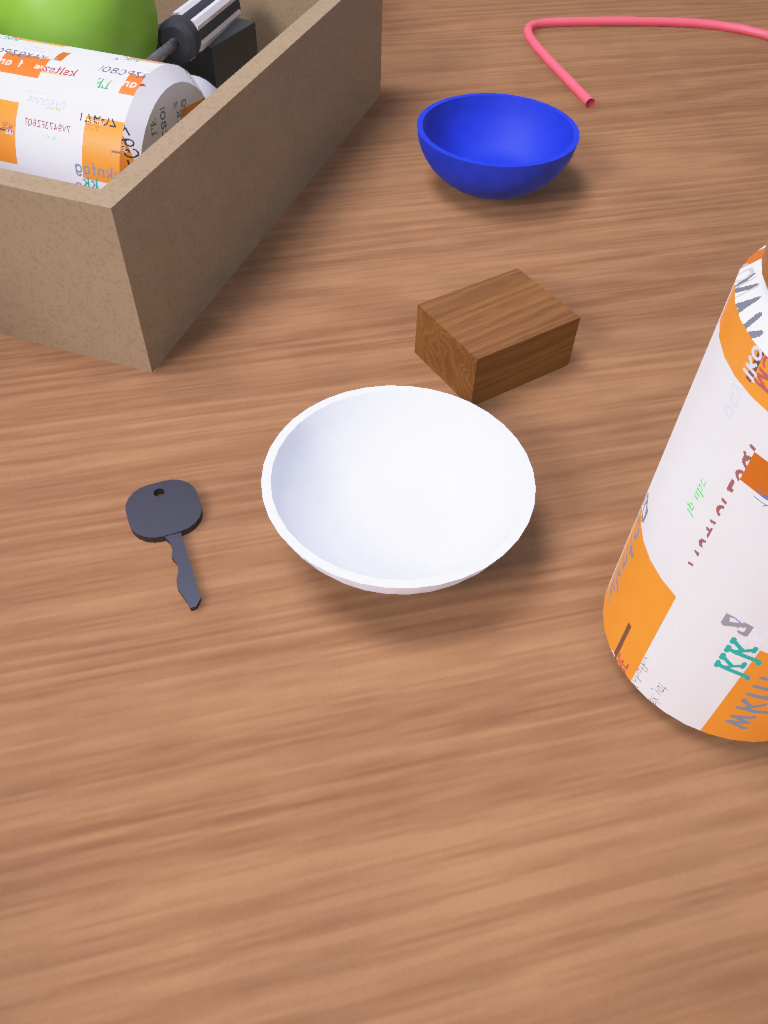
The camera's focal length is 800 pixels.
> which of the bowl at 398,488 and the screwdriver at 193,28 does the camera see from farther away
the screwdriver
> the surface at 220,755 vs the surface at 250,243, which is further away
the surface at 250,243
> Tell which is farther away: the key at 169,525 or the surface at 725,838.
the key at 169,525
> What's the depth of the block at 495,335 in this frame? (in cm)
approximately 32.3 cm
